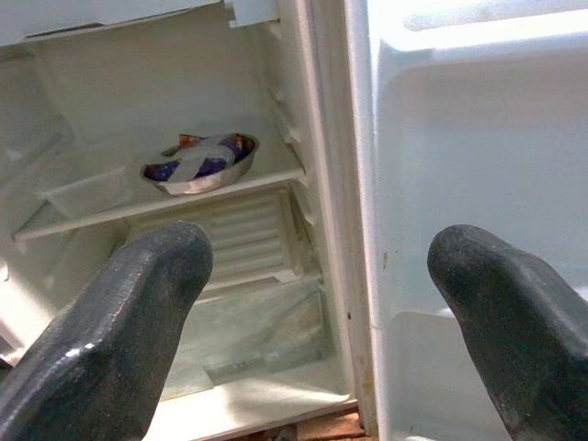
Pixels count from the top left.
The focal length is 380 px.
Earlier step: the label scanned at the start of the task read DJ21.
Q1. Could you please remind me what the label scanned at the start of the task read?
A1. The label read DJ21.

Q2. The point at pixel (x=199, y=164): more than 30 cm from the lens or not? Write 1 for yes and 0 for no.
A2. 1

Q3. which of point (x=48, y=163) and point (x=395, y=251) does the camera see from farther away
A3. point (x=48, y=163)

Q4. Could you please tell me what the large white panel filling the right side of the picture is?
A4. The open refrigerator door.

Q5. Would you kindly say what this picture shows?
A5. It shows the inside of an open, nearly empty refrigerator with a metal bowl on a shelf, seen between two dark gripper fingers.

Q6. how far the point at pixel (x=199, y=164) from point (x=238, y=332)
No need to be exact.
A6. approximately 31 cm

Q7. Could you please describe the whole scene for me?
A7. The view looks into an open, mostly empty white appliance with shelves, which appears to be a refrigerator, with its door swung open on the right. A shiny metal bowl holding colourful packaging sits on a shelf, and a clear bin is at the bottom. Two dark gripper fingers reach in from the lower left and lower right.

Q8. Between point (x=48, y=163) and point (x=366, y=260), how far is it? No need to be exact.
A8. approximately 55 cm

